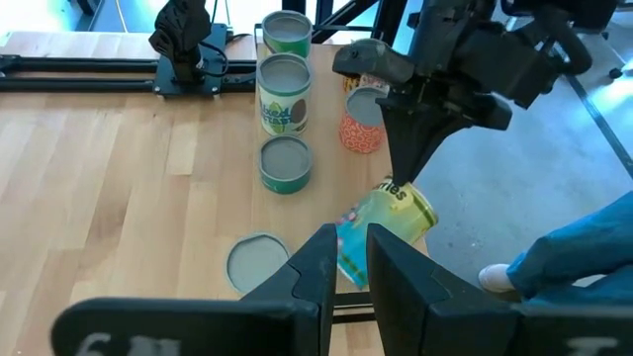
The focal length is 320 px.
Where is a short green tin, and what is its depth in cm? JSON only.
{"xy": [284, 152], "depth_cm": 38.1}
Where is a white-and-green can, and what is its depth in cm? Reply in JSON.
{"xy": [284, 73], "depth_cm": 37.2}
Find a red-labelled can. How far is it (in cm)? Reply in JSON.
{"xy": [361, 129], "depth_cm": 38.7}
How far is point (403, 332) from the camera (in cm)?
7.1
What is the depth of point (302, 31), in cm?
42.5
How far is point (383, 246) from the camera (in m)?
0.085
